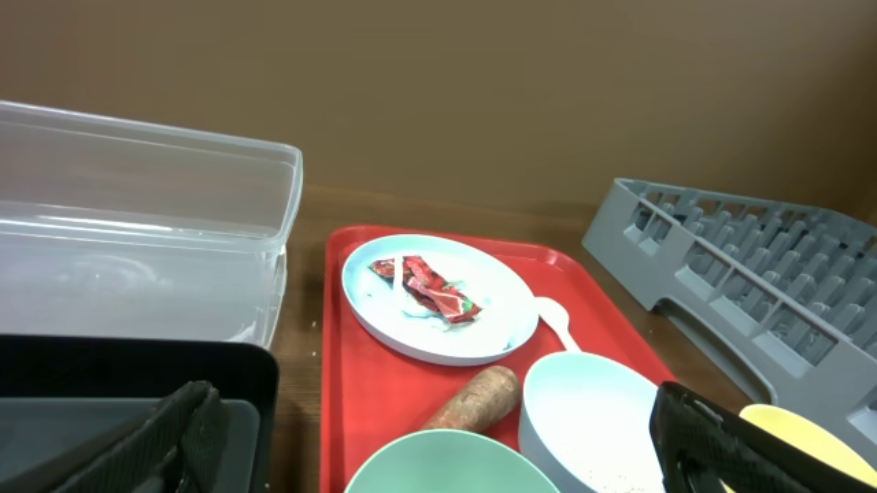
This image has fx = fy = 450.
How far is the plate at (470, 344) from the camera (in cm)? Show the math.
True size ≈ 17.9 cm
Opposite edges: (342, 276), (536, 325)
Apparent size = √((536 - 342)² + (325 - 276)²) = 200 px
Depth = focal length × true size / apparent size = 450 × 17.9 / 200 = 40.3 cm
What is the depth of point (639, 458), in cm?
29.9
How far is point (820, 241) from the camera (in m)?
0.675
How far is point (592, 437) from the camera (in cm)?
31.1
